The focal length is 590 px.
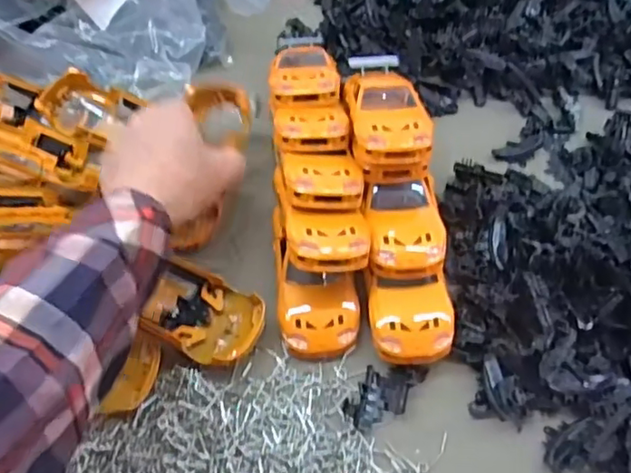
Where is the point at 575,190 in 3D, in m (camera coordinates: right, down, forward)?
(0.206, -0.036, 0.464)

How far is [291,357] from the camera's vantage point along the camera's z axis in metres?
0.40

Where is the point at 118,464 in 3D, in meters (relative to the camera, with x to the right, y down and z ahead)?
(-0.116, 0.134, 0.352)

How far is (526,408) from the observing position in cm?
37.3

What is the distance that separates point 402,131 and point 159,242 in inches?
6.84

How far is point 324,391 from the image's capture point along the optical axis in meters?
0.38

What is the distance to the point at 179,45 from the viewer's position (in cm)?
50.2

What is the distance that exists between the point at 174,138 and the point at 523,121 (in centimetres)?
31.0

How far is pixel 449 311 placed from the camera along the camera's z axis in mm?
380

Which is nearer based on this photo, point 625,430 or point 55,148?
point 625,430

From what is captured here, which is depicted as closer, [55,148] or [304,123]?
[304,123]

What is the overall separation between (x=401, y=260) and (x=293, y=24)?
30.1 cm

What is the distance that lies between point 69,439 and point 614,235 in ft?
1.22

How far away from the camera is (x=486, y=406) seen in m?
0.37

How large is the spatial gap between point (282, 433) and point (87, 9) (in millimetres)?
394

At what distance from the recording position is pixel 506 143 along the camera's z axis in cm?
49.7

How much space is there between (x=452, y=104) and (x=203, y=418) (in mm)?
332

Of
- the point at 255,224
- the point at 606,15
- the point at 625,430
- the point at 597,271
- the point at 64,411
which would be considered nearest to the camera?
the point at 64,411

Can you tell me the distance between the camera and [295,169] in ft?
1.28

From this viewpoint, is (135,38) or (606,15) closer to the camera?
(135,38)

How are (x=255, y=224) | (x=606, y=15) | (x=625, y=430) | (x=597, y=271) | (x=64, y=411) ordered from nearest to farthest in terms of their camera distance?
(x=64, y=411) < (x=625, y=430) < (x=597, y=271) < (x=255, y=224) < (x=606, y=15)

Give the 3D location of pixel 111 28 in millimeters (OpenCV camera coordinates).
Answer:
(-174, -177, 509)

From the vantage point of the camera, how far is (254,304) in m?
0.40
